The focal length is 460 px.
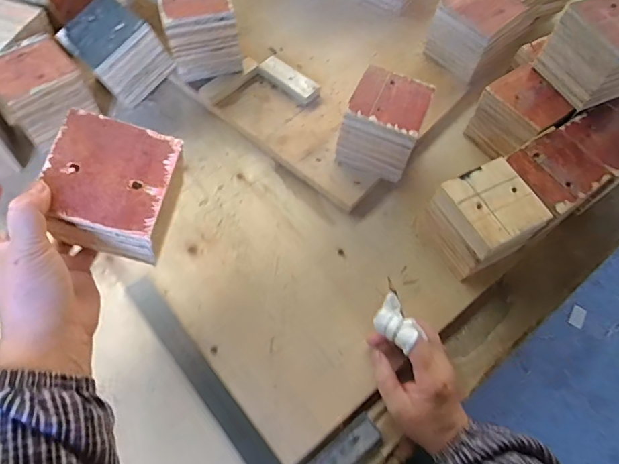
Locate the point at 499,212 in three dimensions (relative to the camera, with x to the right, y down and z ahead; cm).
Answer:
(21.2, -2.1, 50.7)

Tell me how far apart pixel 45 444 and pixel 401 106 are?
1.544 feet

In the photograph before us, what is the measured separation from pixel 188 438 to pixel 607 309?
57.34 inches

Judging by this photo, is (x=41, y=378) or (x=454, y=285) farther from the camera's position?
(x=454, y=285)

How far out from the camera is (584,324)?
1387mm

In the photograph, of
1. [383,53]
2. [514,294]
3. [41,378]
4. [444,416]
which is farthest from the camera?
[383,53]

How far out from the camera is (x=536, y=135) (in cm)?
59.1

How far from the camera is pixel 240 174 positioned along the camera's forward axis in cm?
61.3

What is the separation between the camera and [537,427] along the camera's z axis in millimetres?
1199

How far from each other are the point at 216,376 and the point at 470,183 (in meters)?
0.354

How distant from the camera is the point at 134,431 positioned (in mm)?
457

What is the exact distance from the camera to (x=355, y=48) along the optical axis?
0.725 metres

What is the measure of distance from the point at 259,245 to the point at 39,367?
29.2cm

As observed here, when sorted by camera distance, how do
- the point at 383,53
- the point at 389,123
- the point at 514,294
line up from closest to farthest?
the point at 389,123 < the point at 514,294 < the point at 383,53

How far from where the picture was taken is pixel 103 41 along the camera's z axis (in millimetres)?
589

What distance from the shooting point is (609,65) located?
0.562 metres

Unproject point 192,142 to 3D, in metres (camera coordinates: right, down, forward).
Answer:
(-0.163, -0.125, 0.636)

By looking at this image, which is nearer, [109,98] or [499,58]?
[109,98]

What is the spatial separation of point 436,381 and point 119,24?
1.893ft

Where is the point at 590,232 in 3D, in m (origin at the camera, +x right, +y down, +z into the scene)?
(0.398, 0.000, 0.646)

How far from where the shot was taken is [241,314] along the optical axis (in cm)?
52.1

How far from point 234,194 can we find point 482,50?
421mm

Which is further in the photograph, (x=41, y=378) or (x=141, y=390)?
(x=141, y=390)
